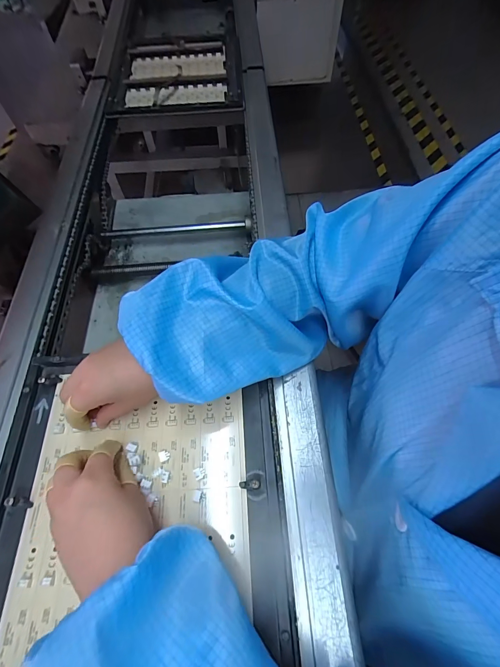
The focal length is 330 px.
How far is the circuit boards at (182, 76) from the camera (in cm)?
67.3
